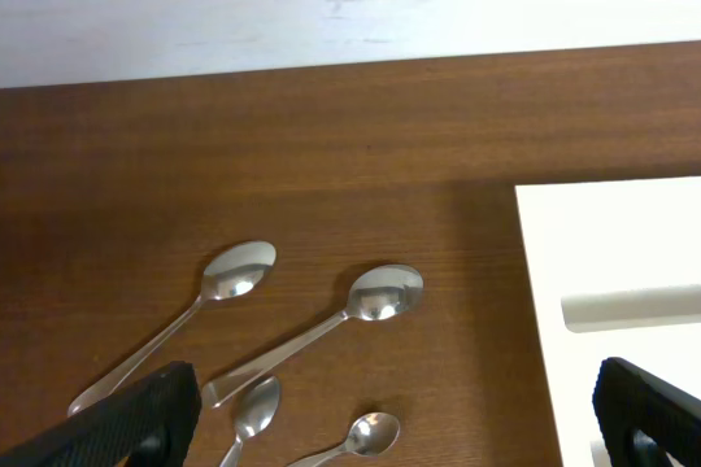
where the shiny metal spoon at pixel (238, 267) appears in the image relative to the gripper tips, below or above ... Above.
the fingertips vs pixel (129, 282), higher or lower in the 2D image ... Lower.
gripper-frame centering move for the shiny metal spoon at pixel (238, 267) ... 132 mm left and 103 mm down.
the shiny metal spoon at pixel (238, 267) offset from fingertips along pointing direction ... 225 mm.
